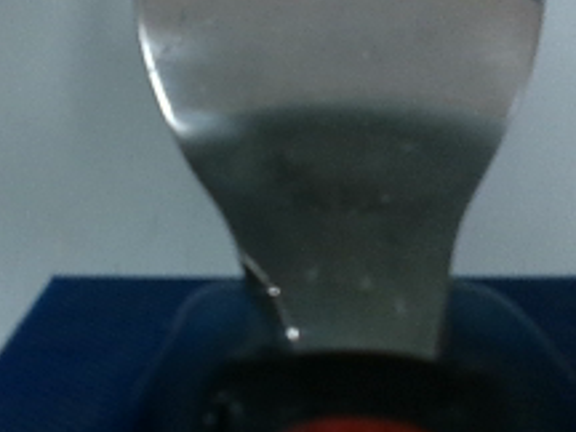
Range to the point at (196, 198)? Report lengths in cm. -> 15.1 cm
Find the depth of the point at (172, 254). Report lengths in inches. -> 5.8 in
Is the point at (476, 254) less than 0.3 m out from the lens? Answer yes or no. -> yes
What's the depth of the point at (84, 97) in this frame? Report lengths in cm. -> 15.5 cm
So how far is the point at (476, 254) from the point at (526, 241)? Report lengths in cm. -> 1.0 cm
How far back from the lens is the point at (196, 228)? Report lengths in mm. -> 149 mm
